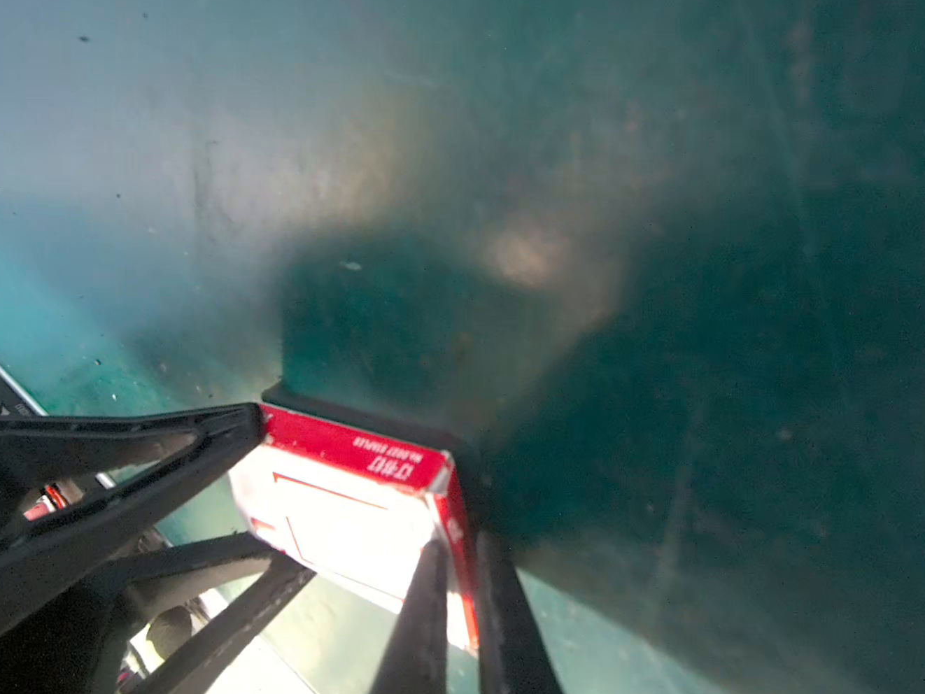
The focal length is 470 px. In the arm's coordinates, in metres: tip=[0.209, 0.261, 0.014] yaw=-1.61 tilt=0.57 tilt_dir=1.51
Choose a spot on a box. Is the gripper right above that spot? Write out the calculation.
Box: at (346, 496)
Going straight down, the gripper lands at: (472, 525)
Offset right in the image ~ -0.022 m
Offset up in the image ~ 0.007 m
Image right, in the arm's axes = (cos(yaw), sin(yaw)) = (cos(-1.61), sin(-1.61)) = (-0.039, -0.999)
Image up, in the arm's axes = (-sin(yaw), cos(yaw)) = (0.999, -0.039)
Move = offset right * image right + offset up * image up = -0.022 * (-0.039, -0.999) + 0.007 * (0.999, -0.039) = (0.008, 0.022) m
New position = tip + move = (0.209, 0.261) + (0.008, 0.022) = (0.217, 0.283) m
Length of the move = sqrt(0.008**2 + 0.022**2) = 0.023 m
Lined up (within 0.02 m)? 0.023 >= 0.02, so no
